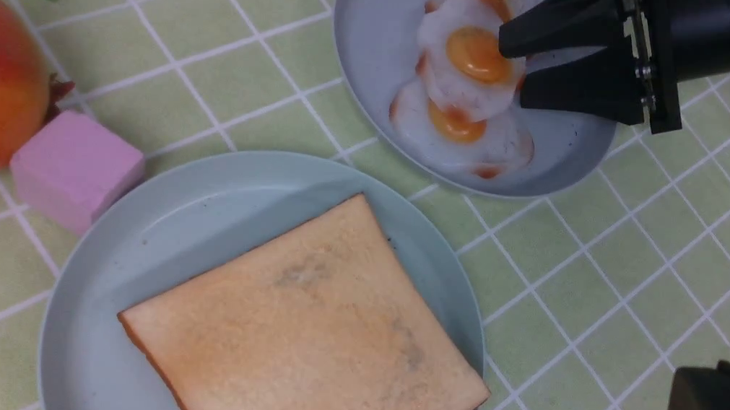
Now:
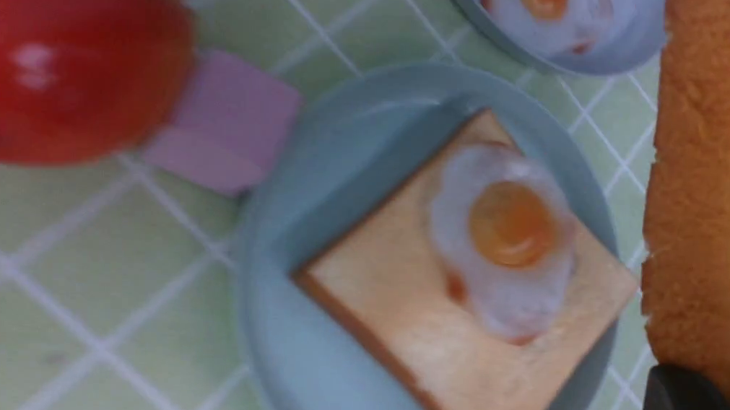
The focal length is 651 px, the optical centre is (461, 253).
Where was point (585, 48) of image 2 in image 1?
[495, 174]
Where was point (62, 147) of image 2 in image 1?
out of view
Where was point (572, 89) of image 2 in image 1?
[478, 208]
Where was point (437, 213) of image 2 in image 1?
[268, 278]
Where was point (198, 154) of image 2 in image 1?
[49, 193]
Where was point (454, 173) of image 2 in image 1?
[298, 248]
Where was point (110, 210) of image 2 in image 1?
out of view
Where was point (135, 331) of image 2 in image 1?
out of view
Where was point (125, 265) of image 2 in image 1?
out of view
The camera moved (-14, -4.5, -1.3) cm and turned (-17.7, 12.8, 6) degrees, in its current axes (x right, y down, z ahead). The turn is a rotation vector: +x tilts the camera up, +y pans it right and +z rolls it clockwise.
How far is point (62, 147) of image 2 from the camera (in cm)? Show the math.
Same point in image 1: out of view, so can't triangulate
Estimated depth ≈ 18.4 cm
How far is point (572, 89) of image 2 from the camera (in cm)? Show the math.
Same point in image 1: (478, 208)
Lens distortion: small
Corrected for the turn = (478, 208) rotated by (17.7, -12.8, -6) degrees = (309, -3)
Disparity in x = 309 - 572 = -263 px
Pixels from centre = 309 - 461 = -152 px
Depth = (focal length * move right - pixels from centre * move ahead) / disparity = (651 * (-14) - (-152) * (-1.3)) / (-263) = (-9114 - 197.6) / (-263) = -9311.6 / (-263) = 35.4 cm
